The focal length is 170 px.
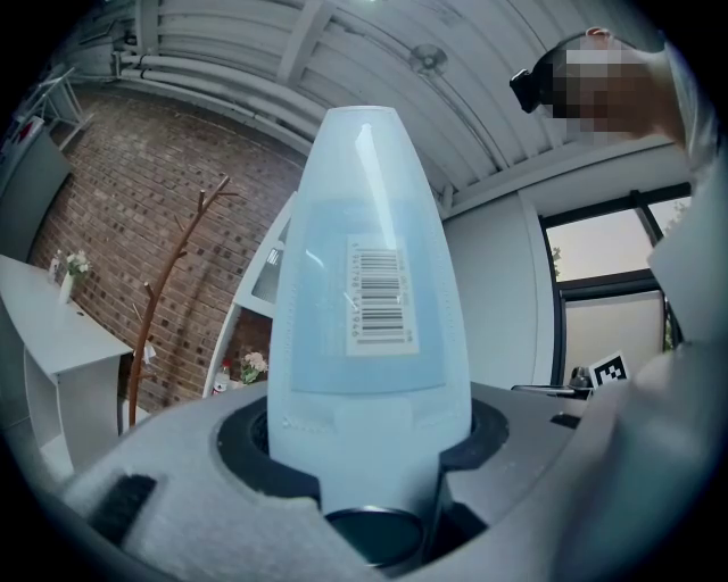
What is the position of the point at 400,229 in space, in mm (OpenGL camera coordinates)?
(17, 29, -79)

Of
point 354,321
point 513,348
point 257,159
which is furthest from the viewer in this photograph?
point 257,159

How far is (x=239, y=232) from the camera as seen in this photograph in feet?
3.055

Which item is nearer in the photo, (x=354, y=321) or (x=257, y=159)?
(x=354, y=321)

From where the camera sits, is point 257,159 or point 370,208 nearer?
point 370,208

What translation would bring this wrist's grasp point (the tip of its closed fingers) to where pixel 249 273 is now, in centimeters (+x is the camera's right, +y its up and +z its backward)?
(-51.8, 12.4, -56.5)

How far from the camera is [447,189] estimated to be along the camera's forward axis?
4.984ft

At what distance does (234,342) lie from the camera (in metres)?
0.847

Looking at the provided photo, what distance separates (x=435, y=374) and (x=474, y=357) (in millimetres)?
1356

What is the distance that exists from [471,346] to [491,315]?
0.898ft

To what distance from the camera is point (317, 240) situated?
75mm

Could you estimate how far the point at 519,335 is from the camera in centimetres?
88.3

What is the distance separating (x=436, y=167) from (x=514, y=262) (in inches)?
44.16

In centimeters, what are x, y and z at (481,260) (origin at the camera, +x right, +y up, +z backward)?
(98.7, 24.2, -128.1)

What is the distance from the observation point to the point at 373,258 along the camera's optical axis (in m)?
0.074

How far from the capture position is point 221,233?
2.842 feet

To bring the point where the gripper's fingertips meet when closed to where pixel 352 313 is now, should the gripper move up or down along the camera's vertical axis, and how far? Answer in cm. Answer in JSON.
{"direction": "up", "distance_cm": 4.4}

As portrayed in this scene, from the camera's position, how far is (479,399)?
0.062 meters

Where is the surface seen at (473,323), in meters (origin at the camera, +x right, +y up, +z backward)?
(0.836, -0.263, -1.180)

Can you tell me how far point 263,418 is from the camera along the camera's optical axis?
0.057 metres

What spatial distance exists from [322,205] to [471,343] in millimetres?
1415

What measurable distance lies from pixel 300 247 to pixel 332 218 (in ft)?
0.069

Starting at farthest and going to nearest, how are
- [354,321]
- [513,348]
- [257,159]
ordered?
[257,159], [513,348], [354,321]

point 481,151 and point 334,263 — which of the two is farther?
point 481,151

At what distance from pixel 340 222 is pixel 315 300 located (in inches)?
1.56

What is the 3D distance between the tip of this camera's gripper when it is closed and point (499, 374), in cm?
128.4

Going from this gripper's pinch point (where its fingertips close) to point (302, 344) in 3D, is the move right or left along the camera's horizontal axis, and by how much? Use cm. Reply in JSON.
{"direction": "left", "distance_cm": 3.2}
